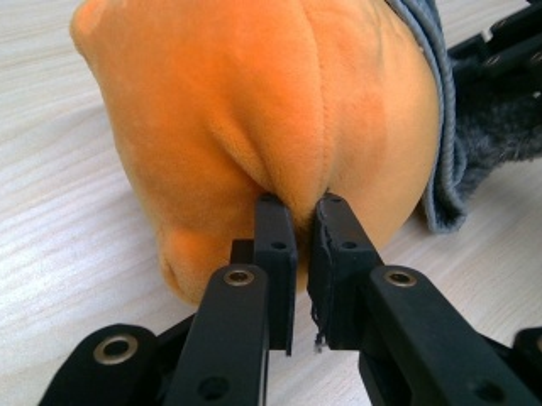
The grey cover seen at column 449, row 159 is how far from the camera?
a) 0.056 meters
b) 0.175 meters
c) 0.120 meters
d) 0.082 meters
Answer: b
For the surface at column 39, row 114 and the surface at column 266, row 271, how much farther from the camera is the first?
a) 0.230 meters
b) 0.459 meters
c) 0.115 meters
d) 0.057 meters
Answer: c
Which sits in front relative to the camera, the surface at column 38, row 317 or the surface at column 322, row 24?
a) the surface at column 322, row 24
b) the surface at column 38, row 317
Answer: a
camera to the surface at column 276, row 386 longer than camera to the orange plush seen at column 261, row 109?
a) No
b) Yes
Answer: b
The grey cover seen at column 449, row 159 is how far from the surface at column 327, row 325?
a) 0.029 meters
b) 0.129 meters
c) 0.014 meters
d) 0.061 meters
Answer: b
Depth estimate for the surface at column 327, row 325, please.
a) 0.333 meters
b) 0.681 meters
c) 0.163 meters
d) 0.080 meters
Answer: d
Work out how far the surface at column 153, row 104 is from the camera's viewpoint.
a) 0.150 meters
b) 0.236 meters
c) 0.095 meters
Answer: c
What's the spatial distance between the orange plush seen at column 261, row 109 and the surface at column 276, row 386?
a) 0.044 meters
b) 0.116 meters
c) 0.071 meters
d) 0.027 meters
Answer: b
